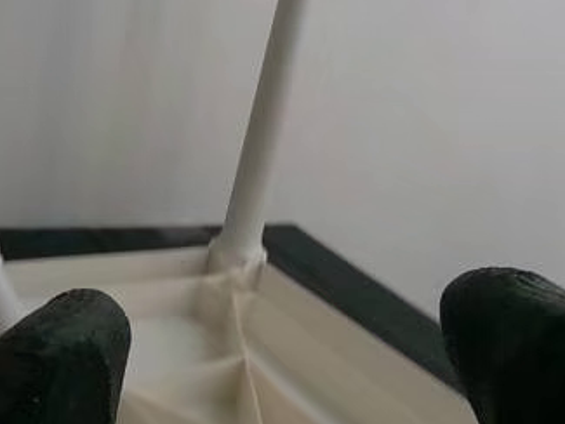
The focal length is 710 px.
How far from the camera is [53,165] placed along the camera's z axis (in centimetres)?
59.5

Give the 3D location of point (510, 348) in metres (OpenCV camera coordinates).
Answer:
(0.027, 0.016, 0.085)

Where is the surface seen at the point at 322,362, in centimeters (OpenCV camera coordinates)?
(2.8, 10.7, 50.3)

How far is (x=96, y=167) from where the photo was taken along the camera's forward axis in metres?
0.617

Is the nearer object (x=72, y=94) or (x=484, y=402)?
(x=484, y=402)

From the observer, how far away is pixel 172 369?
0.444m

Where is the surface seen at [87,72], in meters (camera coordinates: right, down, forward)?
(-0.160, -0.115, 0.575)

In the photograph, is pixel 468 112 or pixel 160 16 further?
pixel 468 112

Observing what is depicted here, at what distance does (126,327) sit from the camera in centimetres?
10.0

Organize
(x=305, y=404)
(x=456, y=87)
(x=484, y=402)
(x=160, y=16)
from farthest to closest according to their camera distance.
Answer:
(x=456, y=87)
(x=160, y=16)
(x=305, y=404)
(x=484, y=402)

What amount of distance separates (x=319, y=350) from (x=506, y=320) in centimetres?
43.4

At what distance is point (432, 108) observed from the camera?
32.30 inches

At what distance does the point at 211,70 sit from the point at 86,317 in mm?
562

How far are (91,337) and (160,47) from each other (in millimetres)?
543

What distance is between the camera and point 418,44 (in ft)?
2.544

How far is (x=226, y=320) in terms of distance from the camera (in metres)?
0.525

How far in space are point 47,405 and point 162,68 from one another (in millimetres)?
565

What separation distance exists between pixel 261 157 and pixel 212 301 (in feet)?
0.413

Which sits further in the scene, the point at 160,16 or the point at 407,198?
the point at 407,198

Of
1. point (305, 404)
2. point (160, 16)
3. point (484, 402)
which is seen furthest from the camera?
point (160, 16)

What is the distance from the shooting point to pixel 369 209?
836 mm

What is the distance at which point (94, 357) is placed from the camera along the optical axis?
0.270 ft
